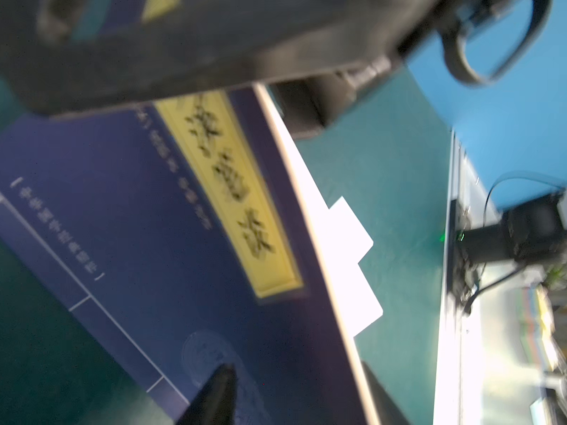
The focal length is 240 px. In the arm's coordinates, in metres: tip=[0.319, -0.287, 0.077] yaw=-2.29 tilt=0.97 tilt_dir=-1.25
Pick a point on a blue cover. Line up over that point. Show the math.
Blue cover: at (72, 188)
Where the gripper would land: (230, 337)
Error right in the image ~ -0.084 m
Error up in the image ~ 0.062 m
Image right, in the arm's axes = (cos(yaw), sin(yaw)) = (cos(-2.29), sin(-2.29)) = (-0.659, -0.752)
Image up, in the arm's axes = (-sin(yaw), cos(yaw)) = (0.752, -0.659)
Move = error right * image right + error up * image up = -0.084 * (-0.659, -0.752) + 0.062 * (0.752, -0.659) = (0.102, 0.022) m
New position = tip + move = (0.319, -0.287) + (0.102, 0.022) = (0.421, -0.265) m
Length of the move = sqrt(0.102**2 + 0.022**2) = 0.104 m
Lined up before the move (within 0.02 m)? 0.104 >= 0.02, so no
